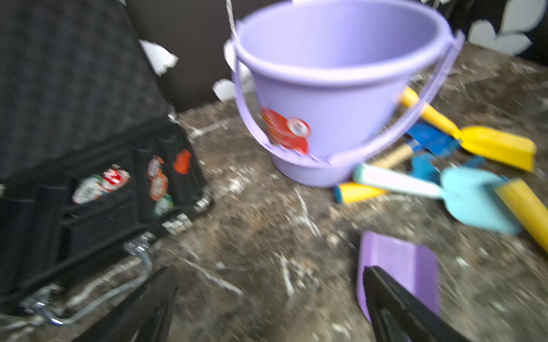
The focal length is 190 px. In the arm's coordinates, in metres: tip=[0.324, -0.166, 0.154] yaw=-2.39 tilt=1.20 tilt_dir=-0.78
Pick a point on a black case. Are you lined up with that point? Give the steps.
Black case: at (86, 113)
Going straight down, the gripper lands at: (281, 314)
Gap right in the picture ≈ -0.310 m
Gap up in the picture ≈ 0.248 m
Picture right, in the arm's axes = (cos(yaw), sin(yaw)) = (cos(-2.39), sin(-2.39)) = (-0.731, -0.683)
Picture up, in the arm's axes = (-sin(yaw), cos(yaw)) = (0.683, -0.731)
Move = gap right · picture right + gap up · picture up = -0.310 · (-0.731, -0.683) + 0.248 · (0.683, -0.731) = (0.396, 0.030) m
Target = tip + move = (0.324, -0.166) + (0.396, 0.030) = (0.720, -0.136) m
Length of the move = √(0.396² + 0.030²) = 0.397 m
Lined up (within 0.02 m)? 0.397 ≥ 0.02, so no
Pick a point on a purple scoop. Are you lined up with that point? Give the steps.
Purple scoop: at (408, 261)
Going straight down, the gripper lands at: (281, 314)
Gap right in the picture ≈ 0.132 m
Gap up in the picture ≈ 0.038 m
Picture right, in the arm's axes = (cos(yaw), sin(yaw)) = (cos(-2.39), sin(-2.39)) = (-0.731, -0.683)
Picture up, in the arm's axes = (-sin(yaw), cos(yaw)) = (0.683, -0.731)
Move = gap right · picture right + gap up · picture up = 0.132 · (-0.731, -0.683) + 0.038 · (0.683, -0.731) = (-0.071, -0.118) m
Target = tip + move = (0.324, -0.166) + (-0.071, -0.118) = (0.253, -0.284) m
Length of the move = √((-0.071)² + (-0.118)²) = 0.138 m
Lined up (within 0.02 m)? 0.138 ≥ 0.02, so no
